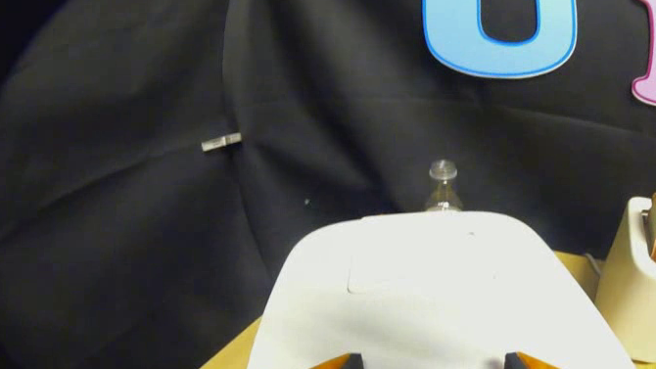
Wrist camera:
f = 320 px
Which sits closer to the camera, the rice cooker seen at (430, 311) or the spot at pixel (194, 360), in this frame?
rice cooker seen at (430, 311)
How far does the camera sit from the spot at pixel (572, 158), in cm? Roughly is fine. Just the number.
43
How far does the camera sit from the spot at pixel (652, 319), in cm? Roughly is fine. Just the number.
16
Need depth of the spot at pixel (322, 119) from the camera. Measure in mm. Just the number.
713
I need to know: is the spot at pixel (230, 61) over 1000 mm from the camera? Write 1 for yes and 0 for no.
0
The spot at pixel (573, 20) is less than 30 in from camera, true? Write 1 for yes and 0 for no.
1
